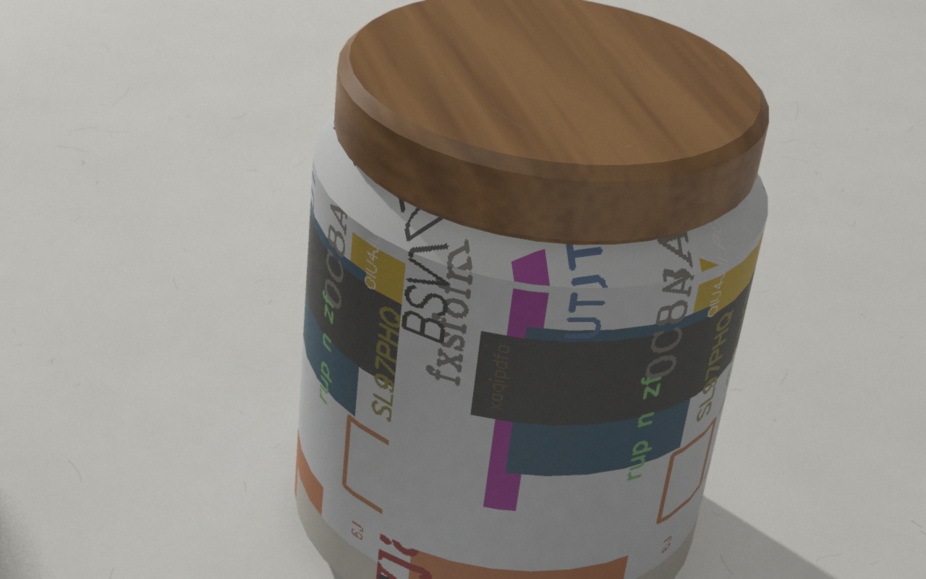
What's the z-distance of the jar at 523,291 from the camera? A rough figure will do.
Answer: About 26 cm
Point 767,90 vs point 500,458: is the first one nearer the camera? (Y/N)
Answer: N
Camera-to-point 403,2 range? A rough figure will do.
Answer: About 59 cm
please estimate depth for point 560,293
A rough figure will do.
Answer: About 26 cm
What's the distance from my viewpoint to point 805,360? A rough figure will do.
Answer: About 40 cm
